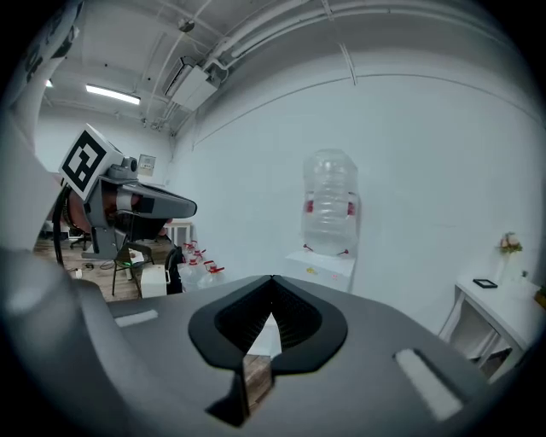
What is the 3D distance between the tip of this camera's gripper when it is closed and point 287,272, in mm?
514

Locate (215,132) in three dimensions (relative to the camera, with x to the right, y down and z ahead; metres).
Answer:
(-0.858, -1.186, 1.586)

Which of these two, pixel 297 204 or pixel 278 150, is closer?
pixel 297 204

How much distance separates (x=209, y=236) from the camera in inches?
58.06

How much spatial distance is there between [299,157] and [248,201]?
557mm

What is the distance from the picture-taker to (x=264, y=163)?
1030 millimetres

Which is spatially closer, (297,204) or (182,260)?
(297,204)

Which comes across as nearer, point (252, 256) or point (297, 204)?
point (297, 204)

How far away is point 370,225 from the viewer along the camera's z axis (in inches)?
23.86

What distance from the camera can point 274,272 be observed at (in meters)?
0.933

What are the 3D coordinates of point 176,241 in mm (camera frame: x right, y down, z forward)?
(-2009, 564, 2222)

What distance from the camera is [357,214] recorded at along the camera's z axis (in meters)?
0.647

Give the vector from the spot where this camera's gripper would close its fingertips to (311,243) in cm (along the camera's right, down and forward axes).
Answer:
(18.3, 8.5, 47.9)

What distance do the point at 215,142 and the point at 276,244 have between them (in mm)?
1596

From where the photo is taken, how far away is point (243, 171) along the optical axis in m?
1.172

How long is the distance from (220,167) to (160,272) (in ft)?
4.422

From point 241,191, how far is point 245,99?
122.8 centimetres

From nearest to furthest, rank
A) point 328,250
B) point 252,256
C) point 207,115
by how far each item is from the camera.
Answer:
point 328,250
point 252,256
point 207,115

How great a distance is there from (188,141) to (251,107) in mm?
1932

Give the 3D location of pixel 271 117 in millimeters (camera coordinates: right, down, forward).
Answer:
(-26, -893, 1018)

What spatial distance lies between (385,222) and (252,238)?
938mm

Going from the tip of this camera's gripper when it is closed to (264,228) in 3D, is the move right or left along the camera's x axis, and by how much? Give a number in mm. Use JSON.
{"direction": "left", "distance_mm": 76}

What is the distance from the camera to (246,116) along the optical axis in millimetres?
1222

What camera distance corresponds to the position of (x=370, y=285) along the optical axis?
57.4 centimetres

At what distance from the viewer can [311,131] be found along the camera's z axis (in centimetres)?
80.8

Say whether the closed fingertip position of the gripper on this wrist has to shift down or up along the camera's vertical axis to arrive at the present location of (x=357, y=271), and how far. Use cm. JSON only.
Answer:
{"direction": "down", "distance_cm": 27.6}

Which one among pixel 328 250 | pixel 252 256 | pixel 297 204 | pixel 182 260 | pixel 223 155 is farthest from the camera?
pixel 223 155
